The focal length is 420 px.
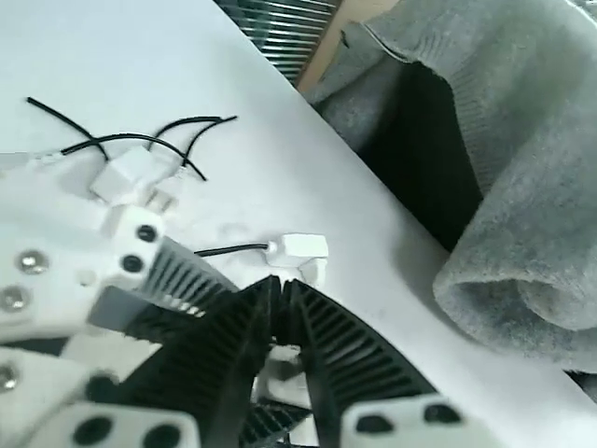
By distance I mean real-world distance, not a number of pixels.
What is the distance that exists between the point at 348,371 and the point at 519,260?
0.842 feet

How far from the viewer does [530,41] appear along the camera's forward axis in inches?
13.06

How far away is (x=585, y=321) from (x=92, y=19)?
0.52 metres

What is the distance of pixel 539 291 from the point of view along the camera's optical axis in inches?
12.16

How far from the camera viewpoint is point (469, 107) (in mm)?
382

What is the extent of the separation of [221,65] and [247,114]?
0.08 metres

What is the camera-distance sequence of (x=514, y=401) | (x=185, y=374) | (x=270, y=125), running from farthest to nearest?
(x=270, y=125) > (x=514, y=401) > (x=185, y=374)

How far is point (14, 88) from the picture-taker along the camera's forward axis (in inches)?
13.56

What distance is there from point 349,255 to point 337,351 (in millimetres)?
283

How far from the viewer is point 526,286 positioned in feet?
1.05

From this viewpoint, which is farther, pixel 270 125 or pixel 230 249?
pixel 270 125

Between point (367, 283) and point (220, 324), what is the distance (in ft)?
0.91

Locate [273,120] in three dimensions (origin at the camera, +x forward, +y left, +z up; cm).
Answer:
(46.7, 2.2, 10.7)

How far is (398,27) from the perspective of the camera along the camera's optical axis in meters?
0.39

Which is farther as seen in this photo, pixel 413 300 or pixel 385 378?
pixel 413 300

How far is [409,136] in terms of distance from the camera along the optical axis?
1.588 feet

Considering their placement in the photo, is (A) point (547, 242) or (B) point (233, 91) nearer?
(A) point (547, 242)

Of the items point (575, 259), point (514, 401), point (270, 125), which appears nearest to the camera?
point (575, 259)

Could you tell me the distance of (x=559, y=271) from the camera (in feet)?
0.93

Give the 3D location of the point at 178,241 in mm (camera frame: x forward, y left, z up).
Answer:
(316, 86, -17)

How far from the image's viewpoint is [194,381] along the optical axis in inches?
3.33

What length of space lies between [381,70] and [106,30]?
0.972ft

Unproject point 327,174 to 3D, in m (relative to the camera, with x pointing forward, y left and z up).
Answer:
(0.449, -0.036, 0.047)
